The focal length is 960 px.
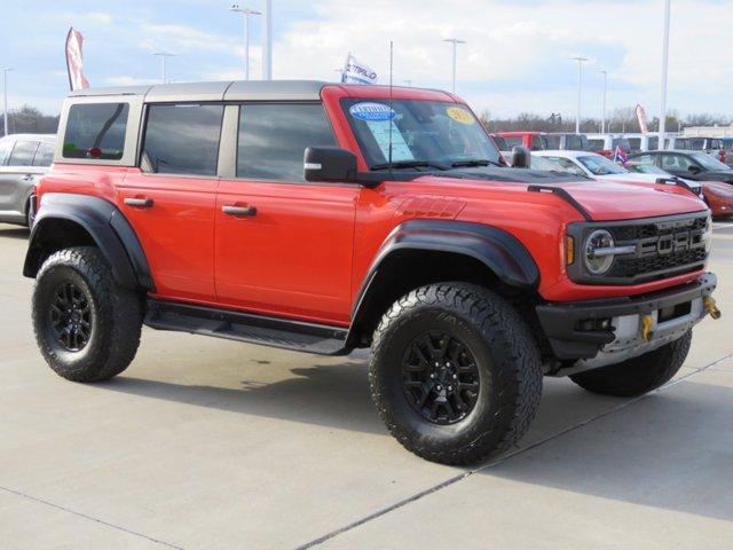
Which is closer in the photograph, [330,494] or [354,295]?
[330,494]

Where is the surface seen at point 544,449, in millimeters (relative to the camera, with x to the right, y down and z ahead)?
(935, 917, 5047)

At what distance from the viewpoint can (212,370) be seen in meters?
6.74

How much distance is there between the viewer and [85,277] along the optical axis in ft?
20.0

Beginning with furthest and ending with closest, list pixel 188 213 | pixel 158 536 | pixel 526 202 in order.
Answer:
pixel 188 213 > pixel 526 202 > pixel 158 536

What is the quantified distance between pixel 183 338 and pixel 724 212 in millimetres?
15636

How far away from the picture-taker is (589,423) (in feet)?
18.2

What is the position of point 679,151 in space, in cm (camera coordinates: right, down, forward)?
(730, -287, 2241)

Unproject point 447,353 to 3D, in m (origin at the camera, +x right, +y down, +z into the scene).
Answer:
(0.40, 0.39, 4.79)

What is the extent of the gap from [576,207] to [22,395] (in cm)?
364

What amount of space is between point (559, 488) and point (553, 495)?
10cm

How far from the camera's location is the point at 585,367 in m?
4.77

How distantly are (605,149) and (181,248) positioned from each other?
3502 cm

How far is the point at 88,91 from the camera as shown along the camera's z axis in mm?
6633

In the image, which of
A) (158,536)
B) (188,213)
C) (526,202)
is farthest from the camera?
(188,213)

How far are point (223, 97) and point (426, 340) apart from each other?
2.10 metres

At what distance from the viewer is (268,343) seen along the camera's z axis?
17.7ft

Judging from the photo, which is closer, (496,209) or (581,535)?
(581,535)

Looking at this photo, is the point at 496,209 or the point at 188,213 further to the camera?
the point at 188,213

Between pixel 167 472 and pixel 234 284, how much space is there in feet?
4.45

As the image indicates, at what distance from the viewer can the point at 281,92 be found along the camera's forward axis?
559cm

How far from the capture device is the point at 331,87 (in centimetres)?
545

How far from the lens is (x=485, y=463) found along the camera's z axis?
478cm
